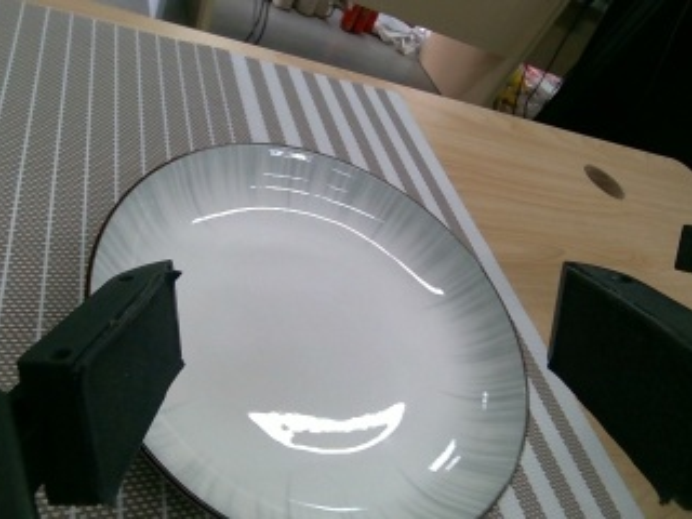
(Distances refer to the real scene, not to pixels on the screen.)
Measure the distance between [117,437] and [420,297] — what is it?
0.191 m

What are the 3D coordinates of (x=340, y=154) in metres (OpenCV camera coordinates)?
(-0.004, -0.069, 0.307)

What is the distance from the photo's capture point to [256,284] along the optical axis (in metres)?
0.212

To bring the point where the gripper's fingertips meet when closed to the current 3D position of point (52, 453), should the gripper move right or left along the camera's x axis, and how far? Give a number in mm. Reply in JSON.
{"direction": "left", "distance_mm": 44}

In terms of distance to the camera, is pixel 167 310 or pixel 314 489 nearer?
pixel 167 310

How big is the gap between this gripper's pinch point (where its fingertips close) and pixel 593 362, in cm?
5.0

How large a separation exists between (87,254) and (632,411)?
0.187 meters

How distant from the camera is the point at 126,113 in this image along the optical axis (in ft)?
0.802

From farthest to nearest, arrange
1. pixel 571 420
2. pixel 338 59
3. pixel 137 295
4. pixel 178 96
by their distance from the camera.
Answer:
pixel 338 59 > pixel 178 96 > pixel 571 420 > pixel 137 295

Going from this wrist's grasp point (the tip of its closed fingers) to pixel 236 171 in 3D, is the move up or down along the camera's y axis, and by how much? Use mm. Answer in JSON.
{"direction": "up", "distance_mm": 48}

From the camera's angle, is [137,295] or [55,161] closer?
[137,295]

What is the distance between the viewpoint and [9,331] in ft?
0.504

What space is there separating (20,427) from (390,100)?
37.4cm

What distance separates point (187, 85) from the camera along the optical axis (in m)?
0.282

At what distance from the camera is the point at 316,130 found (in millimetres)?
313

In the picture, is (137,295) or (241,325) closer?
(137,295)

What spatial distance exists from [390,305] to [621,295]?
0.167 meters

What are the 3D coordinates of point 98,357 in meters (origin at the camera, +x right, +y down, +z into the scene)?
(-0.034, 0.013, 0.062)

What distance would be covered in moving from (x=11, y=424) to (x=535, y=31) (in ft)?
6.673

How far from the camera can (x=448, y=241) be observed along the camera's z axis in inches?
9.58

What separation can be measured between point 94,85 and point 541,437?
29.4cm

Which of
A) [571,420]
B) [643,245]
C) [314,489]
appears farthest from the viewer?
[643,245]

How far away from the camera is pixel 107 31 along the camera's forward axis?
0.923ft

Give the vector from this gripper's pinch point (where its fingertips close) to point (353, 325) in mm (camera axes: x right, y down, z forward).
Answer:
(-2, 25, 109)

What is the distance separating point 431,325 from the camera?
0.236 metres

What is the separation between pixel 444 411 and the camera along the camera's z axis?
0.668ft

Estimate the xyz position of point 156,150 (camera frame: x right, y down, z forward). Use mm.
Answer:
(-98, -57, 237)
